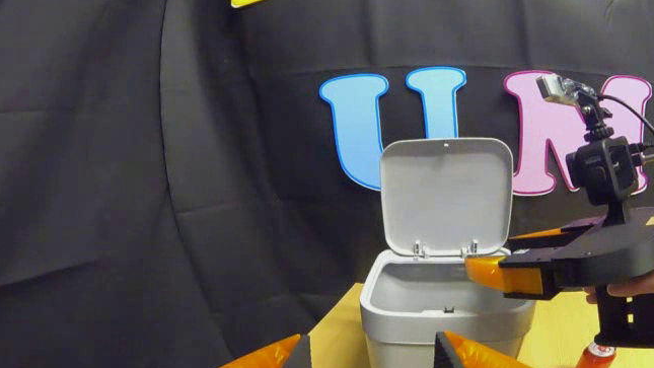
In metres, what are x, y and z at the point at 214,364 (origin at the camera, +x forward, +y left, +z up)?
(0.834, 0.377, -0.631)

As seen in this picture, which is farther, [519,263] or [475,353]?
[519,263]

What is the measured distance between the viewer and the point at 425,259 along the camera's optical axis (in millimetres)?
473

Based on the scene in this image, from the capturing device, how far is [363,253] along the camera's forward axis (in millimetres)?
830

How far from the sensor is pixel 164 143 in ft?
2.452

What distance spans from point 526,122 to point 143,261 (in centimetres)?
96.2

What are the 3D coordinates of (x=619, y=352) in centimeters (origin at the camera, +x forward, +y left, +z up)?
(36.8, -58.2, -39.5)

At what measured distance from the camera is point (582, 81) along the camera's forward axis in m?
0.501

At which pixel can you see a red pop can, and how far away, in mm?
(592, 367), 300 mm

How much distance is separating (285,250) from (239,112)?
0.458 meters

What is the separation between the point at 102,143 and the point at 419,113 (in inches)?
28.34

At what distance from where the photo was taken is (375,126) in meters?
0.709

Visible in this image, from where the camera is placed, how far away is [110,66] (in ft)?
1.952

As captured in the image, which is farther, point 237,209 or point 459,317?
point 237,209

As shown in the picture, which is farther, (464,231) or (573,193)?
(573,193)

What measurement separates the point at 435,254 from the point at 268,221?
1.784 ft

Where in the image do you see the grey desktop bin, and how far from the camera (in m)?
[420, 359], 0.318 m

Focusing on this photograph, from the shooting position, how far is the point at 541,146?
0.580 meters

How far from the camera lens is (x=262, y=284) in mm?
938
